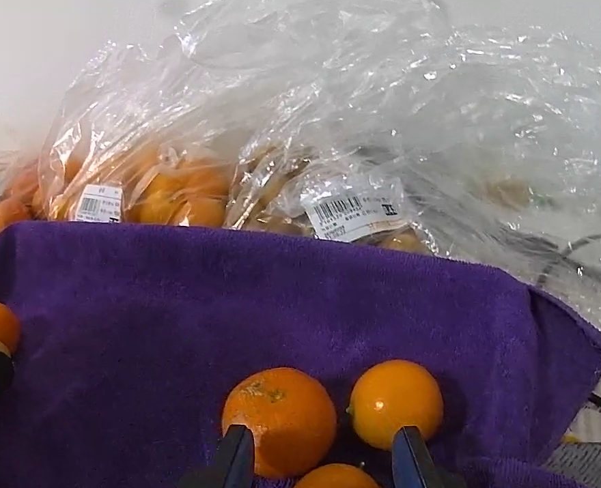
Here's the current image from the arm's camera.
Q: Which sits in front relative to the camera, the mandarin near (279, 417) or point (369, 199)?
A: The mandarin near (279, 417)
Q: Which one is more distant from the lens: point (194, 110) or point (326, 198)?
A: Point (194, 110)
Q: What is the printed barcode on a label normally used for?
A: Scanning to identify or price a product
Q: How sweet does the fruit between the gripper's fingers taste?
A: The photo can't show how sweet the fruit tastes.
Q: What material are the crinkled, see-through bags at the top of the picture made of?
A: Clear plastic
